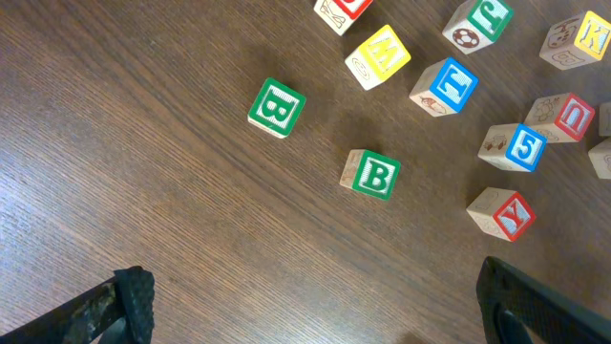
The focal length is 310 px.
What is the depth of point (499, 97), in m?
0.27
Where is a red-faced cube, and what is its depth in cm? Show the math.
Position in the image: (499, 210)
Opposite edges: (484, 231), (520, 195)
Span in the image = sqrt((520 - 484)**2 + (231 - 195)**2) = 51 px
True span ~ 4.1 cm
Distance from the camera = focal length * true span / span in the image = 310 * 4.1 / 51 = 24.9 cm
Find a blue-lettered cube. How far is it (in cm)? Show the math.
Position in the image: (446, 85)
Opposite edges: (424, 72), (465, 105)
Span in the image = sqrt((465 - 424)**2 + (105 - 72)**2) = 53 px
True span ~ 4.0 cm
Distance from the camera = focal length * true span / span in the image = 310 * 4.0 / 53 = 23.4 cm
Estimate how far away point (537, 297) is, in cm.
7.0
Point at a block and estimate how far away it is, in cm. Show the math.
Position in the image: (380, 56)
Opposite edges: (356, 77), (399, 41)
Span in the image = sqrt((399 - 356)**2 + (77 - 41)**2) = 56 px
True span ~ 3.9 cm
Distance from the camera = focal length * true span / span in the image = 310 * 3.9 / 56 = 21.6 cm
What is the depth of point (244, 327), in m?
0.24
